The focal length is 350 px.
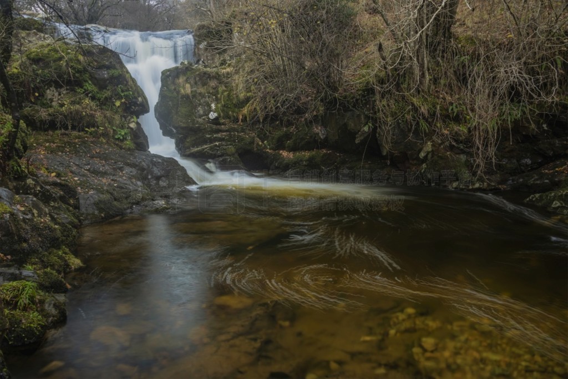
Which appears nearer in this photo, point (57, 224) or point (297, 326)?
point (297, 326)

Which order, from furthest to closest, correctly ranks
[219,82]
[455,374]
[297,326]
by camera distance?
1. [219,82]
2. [297,326]
3. [455,374]

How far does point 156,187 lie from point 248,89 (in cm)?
498

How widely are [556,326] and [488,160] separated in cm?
557

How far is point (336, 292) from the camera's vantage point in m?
3.57

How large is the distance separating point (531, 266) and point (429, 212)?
2.51 metres

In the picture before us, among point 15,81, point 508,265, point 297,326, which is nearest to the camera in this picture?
point 297,326

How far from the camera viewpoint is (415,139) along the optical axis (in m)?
8.71

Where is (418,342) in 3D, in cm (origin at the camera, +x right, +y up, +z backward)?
(107, -121, -277)

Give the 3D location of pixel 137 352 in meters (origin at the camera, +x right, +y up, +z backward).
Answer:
(-1.15, -1.28, -2.75)

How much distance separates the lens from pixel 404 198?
756 centimetres

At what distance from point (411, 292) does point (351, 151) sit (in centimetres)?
675

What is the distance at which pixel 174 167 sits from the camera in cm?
882

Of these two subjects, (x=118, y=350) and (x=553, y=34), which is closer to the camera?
(x=118, y=350)

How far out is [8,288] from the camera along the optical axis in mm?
2859

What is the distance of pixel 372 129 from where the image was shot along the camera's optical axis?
9.29 m

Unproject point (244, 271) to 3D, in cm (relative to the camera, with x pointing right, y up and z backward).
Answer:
(-46, -97, -412)

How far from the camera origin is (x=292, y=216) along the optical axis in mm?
6484

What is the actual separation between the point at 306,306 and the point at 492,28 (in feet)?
25.3

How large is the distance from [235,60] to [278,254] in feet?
29.5

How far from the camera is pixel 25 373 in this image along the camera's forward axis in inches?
98.0

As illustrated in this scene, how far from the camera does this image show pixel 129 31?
52.8ft

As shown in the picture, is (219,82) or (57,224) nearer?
(57,224)
